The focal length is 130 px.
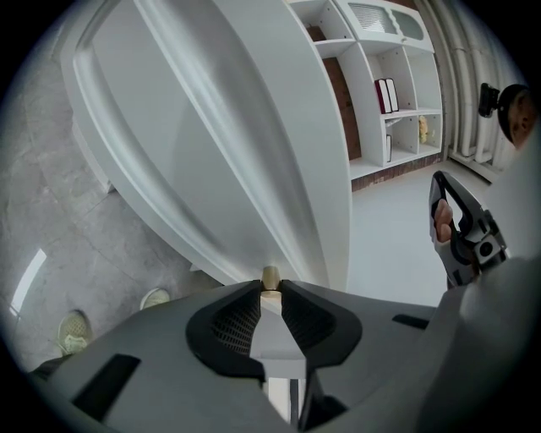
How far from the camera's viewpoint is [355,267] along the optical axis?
0.607 meters

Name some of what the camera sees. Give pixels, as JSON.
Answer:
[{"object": "small pale knob", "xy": [271, 276]}]

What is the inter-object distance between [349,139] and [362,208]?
52.7cm

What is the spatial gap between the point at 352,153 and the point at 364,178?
0.884 feet

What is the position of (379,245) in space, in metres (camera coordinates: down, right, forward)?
(0.168, 0.647, 0.614)

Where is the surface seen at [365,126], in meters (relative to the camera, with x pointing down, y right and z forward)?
(-0.557, 0.580, 0.569)

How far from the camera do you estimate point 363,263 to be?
59.8 cm

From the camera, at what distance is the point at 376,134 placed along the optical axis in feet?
1.689

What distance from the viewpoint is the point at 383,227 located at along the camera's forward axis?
66.9 cm

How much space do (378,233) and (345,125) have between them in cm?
76.3

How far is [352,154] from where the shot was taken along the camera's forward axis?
2.682 ft

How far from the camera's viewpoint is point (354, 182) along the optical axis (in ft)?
3.140

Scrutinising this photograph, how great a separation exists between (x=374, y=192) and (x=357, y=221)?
367mm

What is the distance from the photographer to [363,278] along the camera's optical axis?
0.546 m

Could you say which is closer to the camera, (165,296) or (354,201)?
(165,296)

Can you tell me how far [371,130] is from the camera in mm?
536
